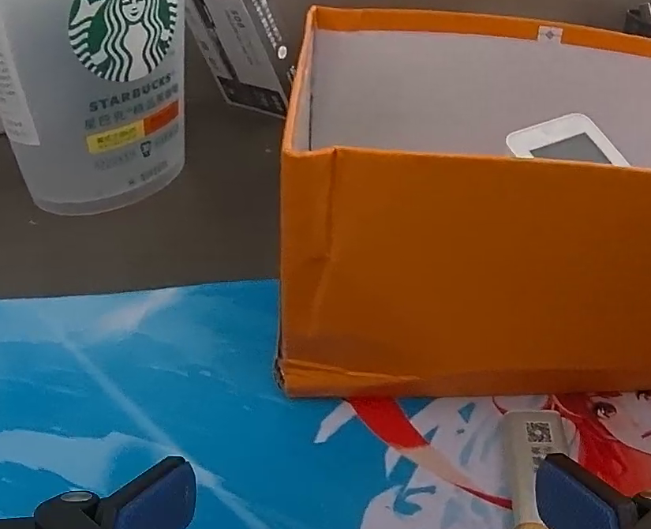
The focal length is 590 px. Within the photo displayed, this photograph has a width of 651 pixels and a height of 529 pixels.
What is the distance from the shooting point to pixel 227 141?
40.5 cm

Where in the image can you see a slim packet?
(525, 485)

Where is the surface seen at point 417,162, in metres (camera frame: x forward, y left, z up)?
(0.158, -0.025, 0.028)

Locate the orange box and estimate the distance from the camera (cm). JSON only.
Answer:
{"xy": [564, 281], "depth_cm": 17.5}

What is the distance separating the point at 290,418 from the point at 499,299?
0.290ft

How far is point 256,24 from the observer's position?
1.166 ft

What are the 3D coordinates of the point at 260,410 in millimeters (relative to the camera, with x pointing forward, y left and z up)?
(217, 25, -54)

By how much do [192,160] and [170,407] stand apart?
0.694 feet

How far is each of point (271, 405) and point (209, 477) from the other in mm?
38

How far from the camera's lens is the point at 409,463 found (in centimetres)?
19.6

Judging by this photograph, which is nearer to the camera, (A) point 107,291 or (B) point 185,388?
(B) point 185,388

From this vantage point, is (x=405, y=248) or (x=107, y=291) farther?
(x=107, y=291)

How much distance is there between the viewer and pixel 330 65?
0.33 metres

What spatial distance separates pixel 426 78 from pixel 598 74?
0.11m

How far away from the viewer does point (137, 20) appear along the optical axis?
281 millimetres

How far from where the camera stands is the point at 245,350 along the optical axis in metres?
0.24

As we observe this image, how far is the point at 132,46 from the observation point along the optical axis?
28.7cm

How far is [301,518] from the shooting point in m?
0.18

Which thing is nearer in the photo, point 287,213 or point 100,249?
point 287,213
